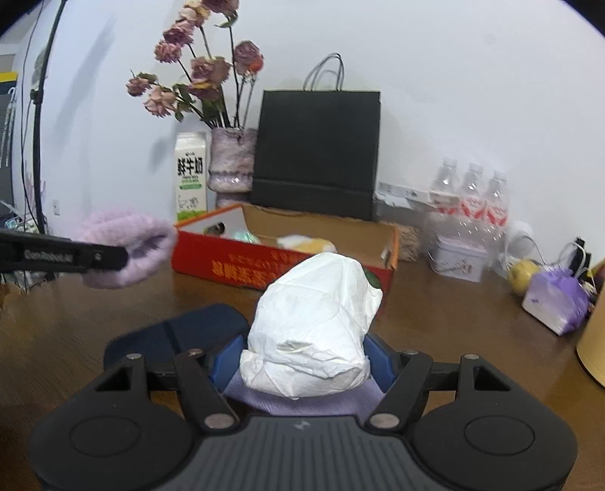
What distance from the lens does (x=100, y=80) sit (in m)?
0.72

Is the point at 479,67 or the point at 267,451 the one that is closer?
the point at 267,451

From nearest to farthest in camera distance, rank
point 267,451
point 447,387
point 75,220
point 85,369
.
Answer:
point 267,451
point 447,387
point 85,369
point 75,220

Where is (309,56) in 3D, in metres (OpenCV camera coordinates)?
(0.014, -0.521, 0.530)

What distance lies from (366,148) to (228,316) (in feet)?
1.30

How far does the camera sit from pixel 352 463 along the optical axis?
4.3 centimetres

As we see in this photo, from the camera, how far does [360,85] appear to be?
1.734ft

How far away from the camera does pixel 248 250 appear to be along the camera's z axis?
13.90 inches

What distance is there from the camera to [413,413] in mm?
61

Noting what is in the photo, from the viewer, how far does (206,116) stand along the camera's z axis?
54.3 cm

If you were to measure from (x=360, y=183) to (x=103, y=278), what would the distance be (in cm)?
45.2

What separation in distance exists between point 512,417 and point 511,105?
0.70 metres

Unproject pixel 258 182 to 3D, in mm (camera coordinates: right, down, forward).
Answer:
(-95, -192, 572)

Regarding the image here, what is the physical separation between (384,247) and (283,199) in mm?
227

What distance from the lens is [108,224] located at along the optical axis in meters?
0.19

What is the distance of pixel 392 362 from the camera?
9.8cm

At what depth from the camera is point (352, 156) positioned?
1.609ft

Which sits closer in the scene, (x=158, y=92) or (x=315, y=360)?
(x=315, y=360)

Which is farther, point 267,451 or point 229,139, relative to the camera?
point 229,139

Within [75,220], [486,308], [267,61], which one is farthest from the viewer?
[75,220]

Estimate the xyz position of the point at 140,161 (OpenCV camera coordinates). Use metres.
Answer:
(-0.559, -0.380, 0.793)

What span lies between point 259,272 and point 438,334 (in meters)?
0.24

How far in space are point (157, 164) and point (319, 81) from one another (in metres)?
0.57
